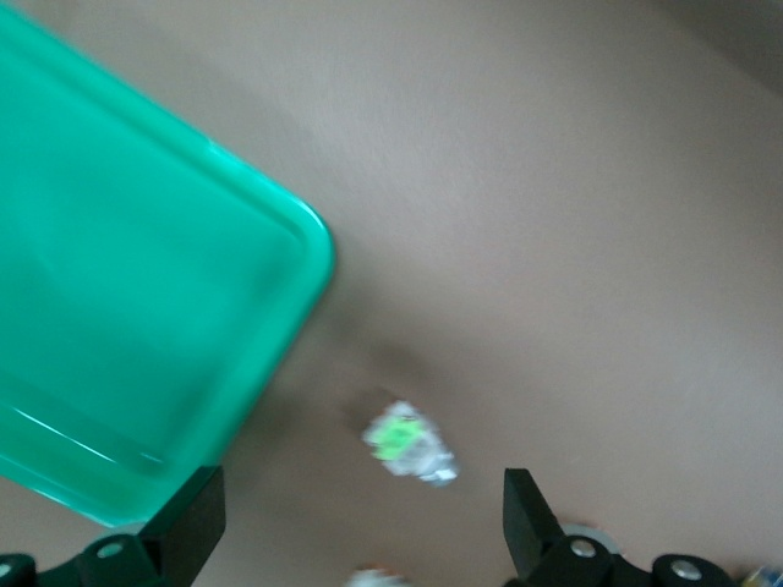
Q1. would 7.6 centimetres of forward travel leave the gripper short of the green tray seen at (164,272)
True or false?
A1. true

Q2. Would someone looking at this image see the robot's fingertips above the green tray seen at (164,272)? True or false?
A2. false

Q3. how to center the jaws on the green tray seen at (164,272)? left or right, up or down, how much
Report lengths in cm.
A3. 15.1 to the left and 6.6 up

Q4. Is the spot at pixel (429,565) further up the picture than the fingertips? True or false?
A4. false

